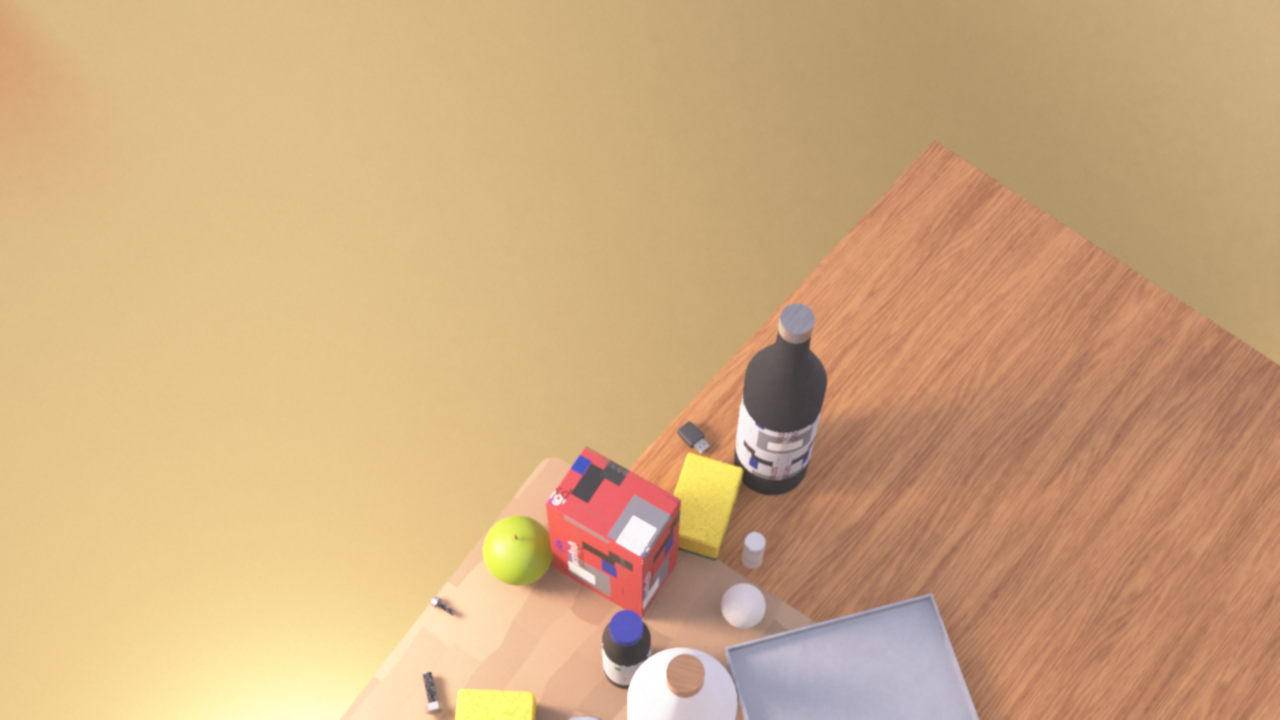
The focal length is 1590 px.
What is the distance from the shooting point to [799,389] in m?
1.429

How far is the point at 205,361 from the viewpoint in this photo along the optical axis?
7.825ft

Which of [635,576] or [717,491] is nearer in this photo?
[635,576]

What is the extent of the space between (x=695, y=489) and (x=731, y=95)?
46.79 inches

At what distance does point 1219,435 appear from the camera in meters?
1.645

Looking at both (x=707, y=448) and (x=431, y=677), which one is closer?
(x=431, y=677)

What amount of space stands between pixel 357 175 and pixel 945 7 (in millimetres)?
1029

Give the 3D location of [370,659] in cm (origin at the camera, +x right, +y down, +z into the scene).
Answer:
(-36.8, 40.9, 217.4)

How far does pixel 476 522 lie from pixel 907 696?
35.47 inches

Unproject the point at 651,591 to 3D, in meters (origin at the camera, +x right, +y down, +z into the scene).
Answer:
(0.011, 0.222, 1.525)

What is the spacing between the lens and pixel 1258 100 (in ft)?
8.576

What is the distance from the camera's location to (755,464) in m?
1.559

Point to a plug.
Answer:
(693,437)

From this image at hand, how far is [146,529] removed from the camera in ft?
7.417

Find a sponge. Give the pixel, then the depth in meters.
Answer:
(706, 504), 1.566 meters

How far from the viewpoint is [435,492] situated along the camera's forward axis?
2.288 m

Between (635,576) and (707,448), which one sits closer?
(635,576)

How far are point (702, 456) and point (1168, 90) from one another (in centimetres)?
141.8

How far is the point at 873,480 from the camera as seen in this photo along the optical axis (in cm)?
162.1
